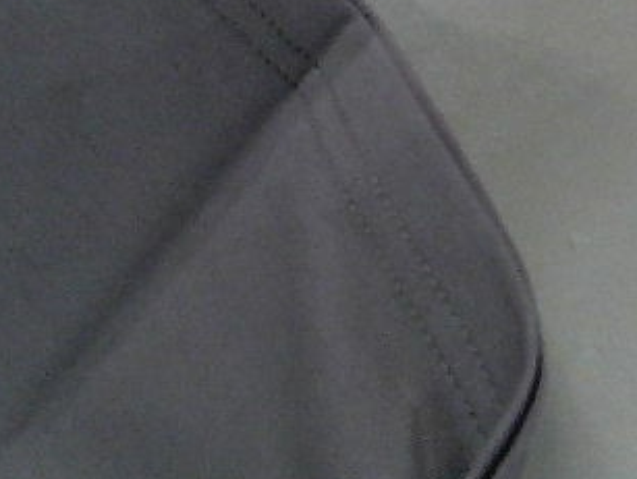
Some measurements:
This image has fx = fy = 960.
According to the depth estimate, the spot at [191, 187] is 20.3 cm from the camera.
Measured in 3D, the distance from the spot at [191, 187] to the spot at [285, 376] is 4.4 cm.
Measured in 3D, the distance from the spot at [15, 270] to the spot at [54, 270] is 0.9 cm.
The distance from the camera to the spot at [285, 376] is 20.0 cm.
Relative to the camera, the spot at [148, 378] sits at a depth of 20.6 cm.
